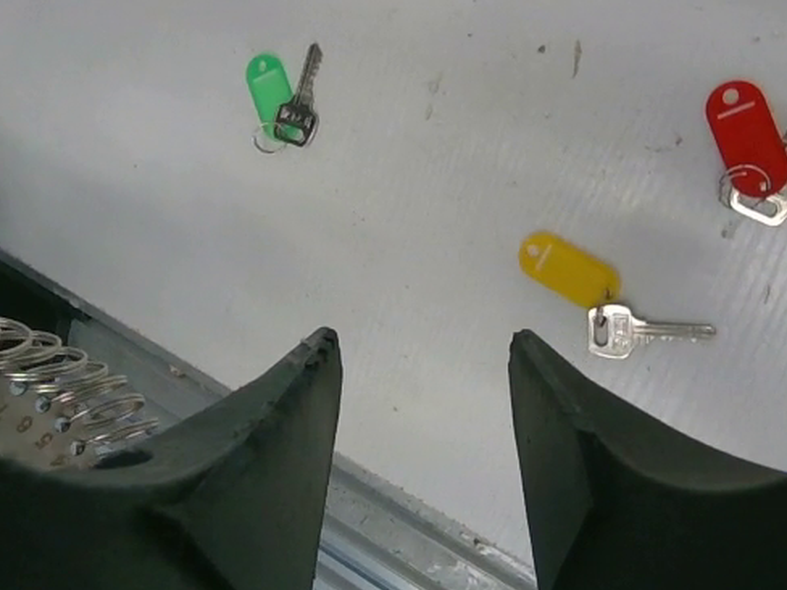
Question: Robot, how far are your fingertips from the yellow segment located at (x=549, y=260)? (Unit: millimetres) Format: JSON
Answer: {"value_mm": 151}

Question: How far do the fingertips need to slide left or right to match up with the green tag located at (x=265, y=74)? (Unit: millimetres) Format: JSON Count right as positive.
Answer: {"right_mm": -88}

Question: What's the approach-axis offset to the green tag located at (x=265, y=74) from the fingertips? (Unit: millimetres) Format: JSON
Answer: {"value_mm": 212}

